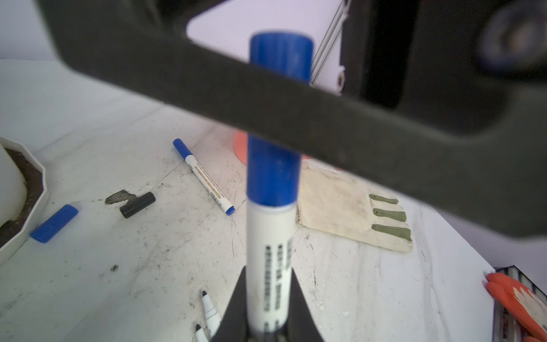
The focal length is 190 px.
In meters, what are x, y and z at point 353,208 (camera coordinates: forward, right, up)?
(0.352, 0.156, -0.069)

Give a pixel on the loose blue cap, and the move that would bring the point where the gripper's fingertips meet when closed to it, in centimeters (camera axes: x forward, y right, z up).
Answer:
(54,224), offset (9.0, -20.4, 0.1)

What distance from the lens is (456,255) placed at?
397mm

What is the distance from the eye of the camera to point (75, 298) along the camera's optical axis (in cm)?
16.8

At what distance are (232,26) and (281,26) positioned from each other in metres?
0.142

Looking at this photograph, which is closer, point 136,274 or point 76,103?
point 136,274

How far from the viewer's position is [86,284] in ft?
0.577

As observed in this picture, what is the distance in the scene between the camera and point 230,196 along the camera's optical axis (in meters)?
0.284

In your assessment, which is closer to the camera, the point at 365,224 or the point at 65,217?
the point at 65,217

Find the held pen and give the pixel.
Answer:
(271,236)

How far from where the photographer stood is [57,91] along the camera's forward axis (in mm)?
278

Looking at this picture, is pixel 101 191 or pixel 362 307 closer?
pixel 101 191

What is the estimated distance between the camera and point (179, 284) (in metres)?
0.201

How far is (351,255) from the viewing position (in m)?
0.302

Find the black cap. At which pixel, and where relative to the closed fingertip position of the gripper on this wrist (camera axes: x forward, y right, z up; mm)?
[137, 204], offset (127, -149, 12)

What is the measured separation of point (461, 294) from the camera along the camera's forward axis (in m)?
0.338

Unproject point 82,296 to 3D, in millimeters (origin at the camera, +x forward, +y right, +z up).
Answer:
(171, -165, -107)

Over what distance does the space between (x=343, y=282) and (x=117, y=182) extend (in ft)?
1.062

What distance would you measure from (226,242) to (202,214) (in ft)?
0.152

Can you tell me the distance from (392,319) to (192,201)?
31.4cm
